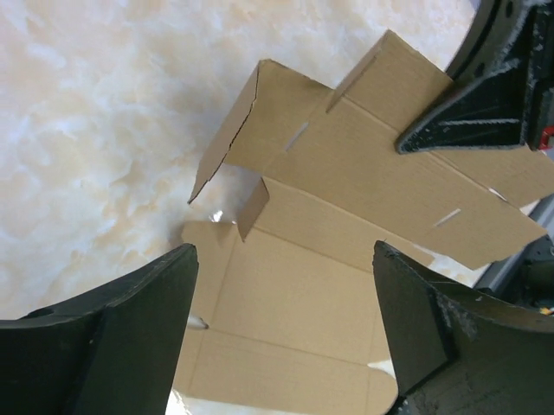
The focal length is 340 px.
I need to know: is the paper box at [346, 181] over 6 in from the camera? Yes.
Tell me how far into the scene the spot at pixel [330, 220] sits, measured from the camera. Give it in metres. I'd say 0.32 m.
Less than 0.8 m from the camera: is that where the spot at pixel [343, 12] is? Yes.
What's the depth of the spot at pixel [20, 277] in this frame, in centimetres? It's about 22 cm away.
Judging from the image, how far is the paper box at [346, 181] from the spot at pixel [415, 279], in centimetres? approx 19 cm
